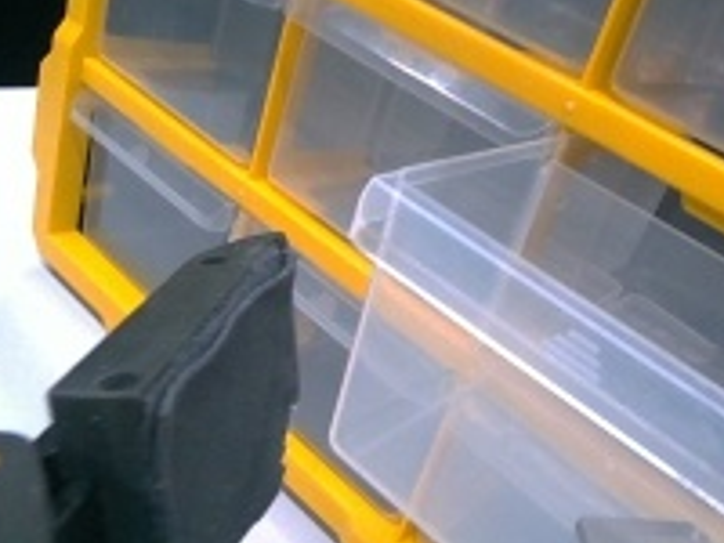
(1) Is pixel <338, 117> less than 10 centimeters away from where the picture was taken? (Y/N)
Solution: N
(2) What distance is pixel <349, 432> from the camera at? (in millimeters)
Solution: 204 millimeters
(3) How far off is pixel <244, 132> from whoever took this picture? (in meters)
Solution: 0.324 meters
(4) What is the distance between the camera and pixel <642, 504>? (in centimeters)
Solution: 14.5 centimeters
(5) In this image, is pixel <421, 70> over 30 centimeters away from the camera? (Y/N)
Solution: N
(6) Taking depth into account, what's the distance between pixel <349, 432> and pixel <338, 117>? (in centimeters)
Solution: 13.0 centimeters
